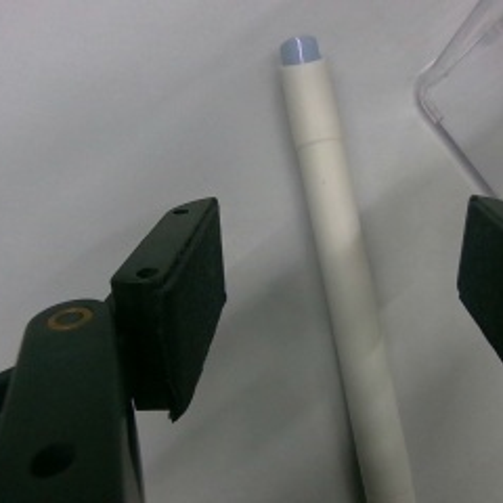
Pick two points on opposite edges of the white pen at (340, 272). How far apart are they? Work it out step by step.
Actual size ≈ 1.2 cm
Opposite edges: (323, 276), (368, 267)
Size in pixels = √((368 - 323)² + (276 - 267)²) = 46 px
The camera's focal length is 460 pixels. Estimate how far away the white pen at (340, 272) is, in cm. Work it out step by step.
Depth = focal length · actual size / size in pixels = 460 · 1.2 / 46 = 12.0 cm
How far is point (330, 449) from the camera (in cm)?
12.3
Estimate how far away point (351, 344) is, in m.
0.116
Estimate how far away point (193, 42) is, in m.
0.127
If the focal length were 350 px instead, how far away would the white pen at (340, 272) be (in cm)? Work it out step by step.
Depth = focal length · actual size / size in pixels = 350 · 1.2 / 46 = 9.1 cm
